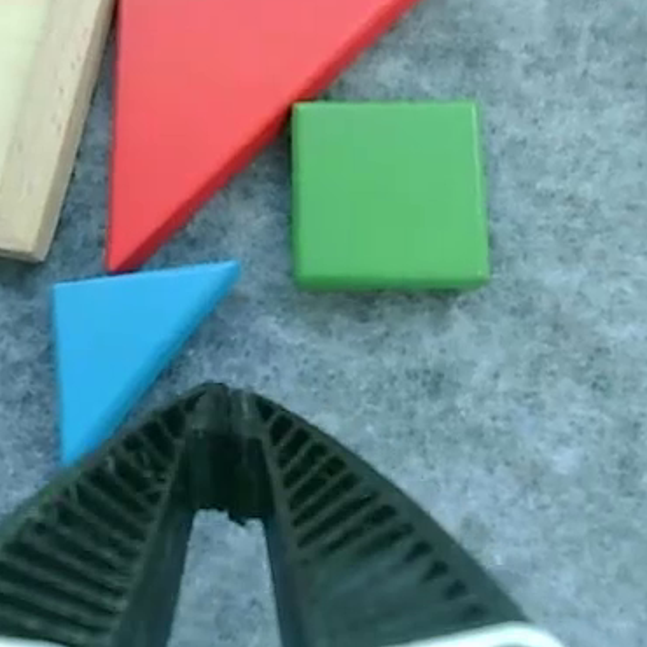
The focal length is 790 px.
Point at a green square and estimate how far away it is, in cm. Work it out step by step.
Position in the image: (389, 193)
Edge pixels: (291, 195), (485, 195)
Apparent size = 485 − 291 = 194 px
Actual size ≈ 3.5 cm
Distance = focal length × actual size ÷ apparent size = 790 × 3.5 ÷ 194 = 14.3 cm
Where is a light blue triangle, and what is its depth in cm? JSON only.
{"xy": [125, 336], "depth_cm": 13.9}
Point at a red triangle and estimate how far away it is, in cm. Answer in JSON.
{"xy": [212, 67], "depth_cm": 15.2}
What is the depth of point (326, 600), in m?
0.08
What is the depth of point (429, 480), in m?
0.14
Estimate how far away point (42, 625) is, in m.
0.08
